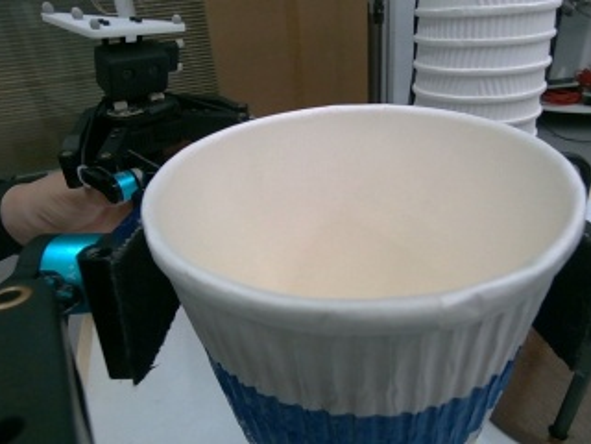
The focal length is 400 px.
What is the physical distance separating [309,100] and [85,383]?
1828mm

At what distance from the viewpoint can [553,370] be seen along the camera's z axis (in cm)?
23.4

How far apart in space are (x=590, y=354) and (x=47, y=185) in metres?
0.318

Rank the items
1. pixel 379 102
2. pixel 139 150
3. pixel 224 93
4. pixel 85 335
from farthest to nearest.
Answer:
pixel 379 102 > pixel 224 93 > pixel 85 335 > pixel 139 150

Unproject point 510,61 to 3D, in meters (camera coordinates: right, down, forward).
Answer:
(0.117, -0.087, 0.212)

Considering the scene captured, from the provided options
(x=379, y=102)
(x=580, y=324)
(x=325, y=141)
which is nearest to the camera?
(x=580, y=324)

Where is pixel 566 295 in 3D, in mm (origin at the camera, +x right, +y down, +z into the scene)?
(53, 14, 76)

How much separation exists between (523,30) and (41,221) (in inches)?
13.09

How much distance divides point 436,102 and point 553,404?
0.601 ft

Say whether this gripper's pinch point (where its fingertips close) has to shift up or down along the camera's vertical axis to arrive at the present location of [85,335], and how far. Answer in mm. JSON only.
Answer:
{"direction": "down", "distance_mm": 83}

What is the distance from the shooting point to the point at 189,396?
26.2 cm

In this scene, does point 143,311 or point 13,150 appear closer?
point 143,311

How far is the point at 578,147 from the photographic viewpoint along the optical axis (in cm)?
217.8

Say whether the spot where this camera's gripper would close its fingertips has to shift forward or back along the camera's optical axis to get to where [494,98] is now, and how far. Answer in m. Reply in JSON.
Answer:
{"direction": "forward", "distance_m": 0.107}

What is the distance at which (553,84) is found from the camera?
256.7cm

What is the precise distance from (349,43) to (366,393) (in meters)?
2.013

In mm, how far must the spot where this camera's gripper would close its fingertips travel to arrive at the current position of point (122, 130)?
198

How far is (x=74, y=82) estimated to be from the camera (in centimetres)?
206.5

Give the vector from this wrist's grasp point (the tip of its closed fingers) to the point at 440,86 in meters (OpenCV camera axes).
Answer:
(0.073, -0.086, 0.120)

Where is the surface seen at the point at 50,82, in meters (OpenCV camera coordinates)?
(-1.199, -0.685, 1.994)

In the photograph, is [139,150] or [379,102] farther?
[379,102]

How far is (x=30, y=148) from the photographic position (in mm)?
2179

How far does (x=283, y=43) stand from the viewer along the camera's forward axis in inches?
70.97

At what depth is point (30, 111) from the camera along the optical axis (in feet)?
6.715

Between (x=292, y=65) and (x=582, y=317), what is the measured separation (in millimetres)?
1934

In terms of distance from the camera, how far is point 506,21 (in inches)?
8.04
